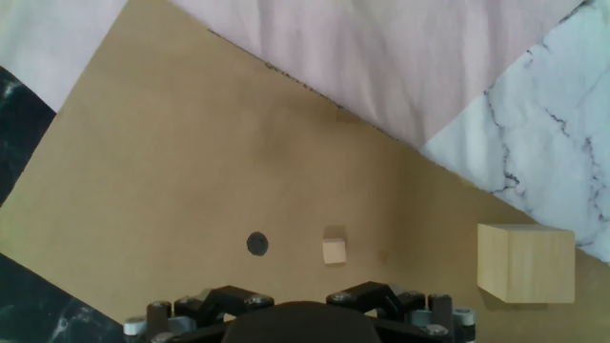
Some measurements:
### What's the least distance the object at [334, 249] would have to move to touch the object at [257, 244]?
approximately 5.4 cm

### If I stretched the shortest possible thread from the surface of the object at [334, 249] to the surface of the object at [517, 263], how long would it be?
approximately 12.5 cm

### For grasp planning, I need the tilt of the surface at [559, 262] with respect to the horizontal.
approximately 1 deg

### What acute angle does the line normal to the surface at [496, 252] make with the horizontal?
approximately 2 deg

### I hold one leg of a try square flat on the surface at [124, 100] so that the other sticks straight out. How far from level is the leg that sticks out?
approximately 90 deg

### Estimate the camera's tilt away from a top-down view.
approximately 1 deg

